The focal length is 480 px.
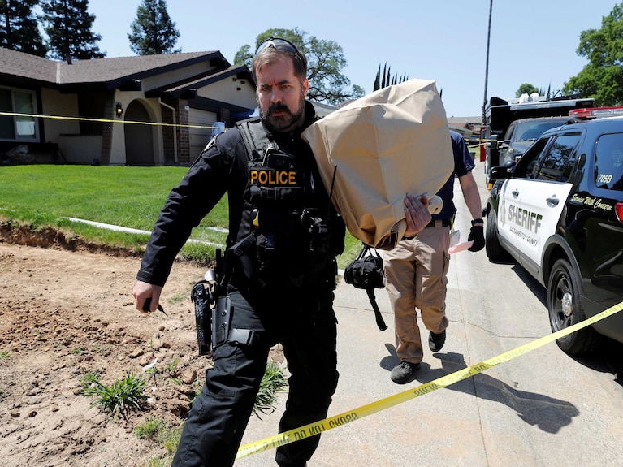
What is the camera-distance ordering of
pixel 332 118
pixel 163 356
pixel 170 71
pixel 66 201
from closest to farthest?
pixel 332 118 < pixel 163 356 < pixel 66 201 < pixel 170 71

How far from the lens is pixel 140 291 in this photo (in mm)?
1942

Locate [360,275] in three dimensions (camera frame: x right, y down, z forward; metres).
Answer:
(0.28, 0.24, 2.76)

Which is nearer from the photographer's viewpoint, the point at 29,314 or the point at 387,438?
the point at 387,438

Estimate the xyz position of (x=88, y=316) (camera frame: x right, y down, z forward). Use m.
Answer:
(-1.74, 0.65, 3.72)

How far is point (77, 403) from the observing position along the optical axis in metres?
2.62

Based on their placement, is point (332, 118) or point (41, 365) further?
point (41, 365)

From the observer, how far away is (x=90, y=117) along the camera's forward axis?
18.0 meters

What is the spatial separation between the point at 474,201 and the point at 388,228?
6.30ft

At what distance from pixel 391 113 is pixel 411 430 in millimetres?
1780

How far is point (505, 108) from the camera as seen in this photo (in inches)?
604

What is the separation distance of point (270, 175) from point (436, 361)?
2.31 metres

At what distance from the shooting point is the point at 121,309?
394cm

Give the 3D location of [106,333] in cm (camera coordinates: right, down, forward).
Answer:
(-149, 73, 347)

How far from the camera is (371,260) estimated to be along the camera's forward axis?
2.83 m

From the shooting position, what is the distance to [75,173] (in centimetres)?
1221

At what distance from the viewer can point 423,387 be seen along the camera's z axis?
2.23 meters

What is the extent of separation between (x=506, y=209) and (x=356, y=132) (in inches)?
179

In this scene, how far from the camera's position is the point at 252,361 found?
6.10 ft

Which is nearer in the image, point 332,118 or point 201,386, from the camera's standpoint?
point 332,118

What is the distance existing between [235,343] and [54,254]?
466cm

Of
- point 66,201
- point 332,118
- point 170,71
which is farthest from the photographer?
point 170,71

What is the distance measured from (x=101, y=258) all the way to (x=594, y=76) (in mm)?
45288
